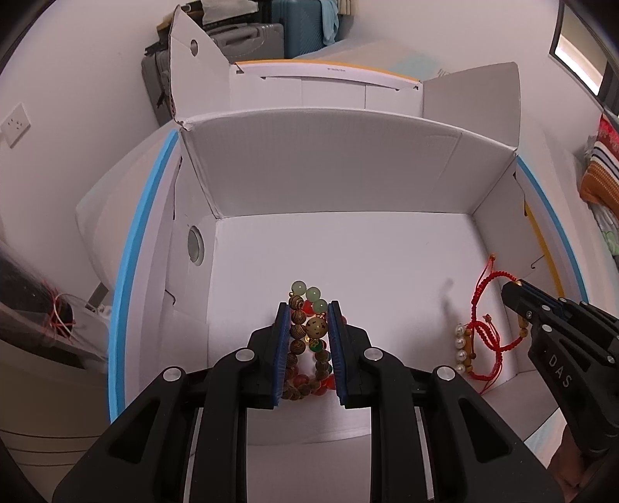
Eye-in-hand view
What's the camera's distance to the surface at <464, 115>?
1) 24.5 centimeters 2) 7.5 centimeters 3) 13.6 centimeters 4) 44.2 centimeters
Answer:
1
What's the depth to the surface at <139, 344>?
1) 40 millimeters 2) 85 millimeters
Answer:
2
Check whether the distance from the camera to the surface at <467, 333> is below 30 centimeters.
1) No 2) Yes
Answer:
2
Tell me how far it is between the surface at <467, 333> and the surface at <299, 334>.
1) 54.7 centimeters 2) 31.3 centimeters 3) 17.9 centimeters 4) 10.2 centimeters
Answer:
3
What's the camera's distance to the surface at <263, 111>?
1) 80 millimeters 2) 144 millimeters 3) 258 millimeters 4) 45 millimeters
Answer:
2
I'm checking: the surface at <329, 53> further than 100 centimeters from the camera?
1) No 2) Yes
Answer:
1
